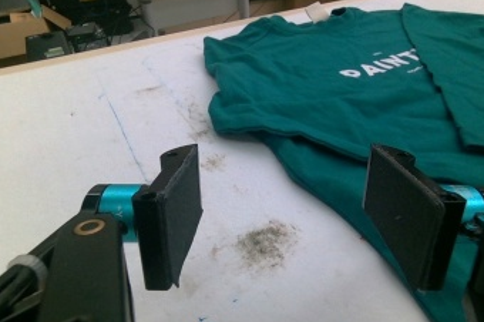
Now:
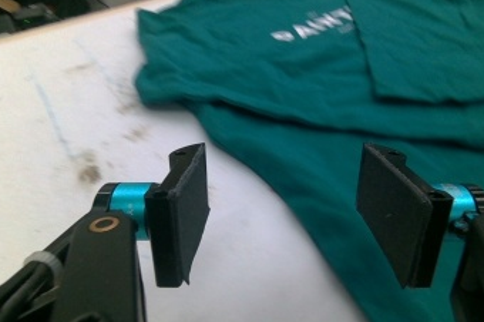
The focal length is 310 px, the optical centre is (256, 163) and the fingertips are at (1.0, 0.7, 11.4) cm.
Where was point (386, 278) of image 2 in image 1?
out of view
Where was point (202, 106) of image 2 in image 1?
[283, 140]
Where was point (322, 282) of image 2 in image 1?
out of view
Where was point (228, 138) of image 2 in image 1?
[313, 178]
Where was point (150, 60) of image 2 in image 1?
[222, 88]
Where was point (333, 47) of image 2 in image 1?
[407, 89]
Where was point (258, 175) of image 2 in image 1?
[348, 223]
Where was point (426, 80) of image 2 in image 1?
out of view
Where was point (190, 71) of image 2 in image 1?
[264, 103]
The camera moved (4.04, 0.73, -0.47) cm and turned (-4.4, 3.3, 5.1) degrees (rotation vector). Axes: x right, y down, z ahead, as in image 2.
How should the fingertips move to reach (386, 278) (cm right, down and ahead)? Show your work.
Match in image 1: out of view, so can't triangulate
Estimated depth ≈ 13.1 cm
Right of the camera = (x − centre x) × depth / focal length = (386 − 256) × 13.1 / 310 = 5.5 cm
Down from the camera = (y − centre y) × depth / focal length = (278 − 163) × 13.1 / 310 = 4.9 cm
From the fingertips = (right, down, depth) − fingertips = (5.5, 4.9, 13.1) − (1.0, 0.7, 11.4) = (4.5, 4.2, 1.7) cm
Would closing now pinch that exact spot? no
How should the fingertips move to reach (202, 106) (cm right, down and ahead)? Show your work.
Match in image 1: (283, 140)
Lens distortion: small
With the camera's turn undone = (283, 140) rotated by (4.4, -3.3, -5.1) degrees = (262, 114)
Parallax in x = 262 − 202 = 60 px
Pixels from centre = 262 − 256 = 6 px
Depth = (focal length × move right − pixels from centre × move ahead) / parallax = (310 × 4.04 − 6 × (-0.47)) / 60 = (1252.4 − (-2.82)) / 60 = 1255.22 / 60 = 20.9 cm
Right of the camera = (x − centre x) × depth / focal length = (202 − 256) × 20.9 / 310 = -3.6 cm
Down from the camera = (y − centre y) × depth / focal length = (106 − 163) × 20.9 / 310 = -3.8 cm
From the fingertips = (right, down, depth) − fingertips = (-3.6, -3.8, 20.9) − (1.0, 0.7, 11.4) = (-4.6, -4.5, 9.5) cm
Would closing now pinch that exact spot? no
